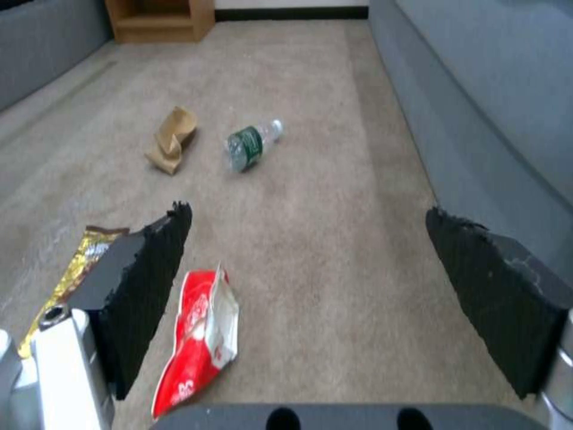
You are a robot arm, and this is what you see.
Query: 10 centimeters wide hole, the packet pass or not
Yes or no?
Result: yes
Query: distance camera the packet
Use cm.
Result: It's about 36.3 centimeters away.
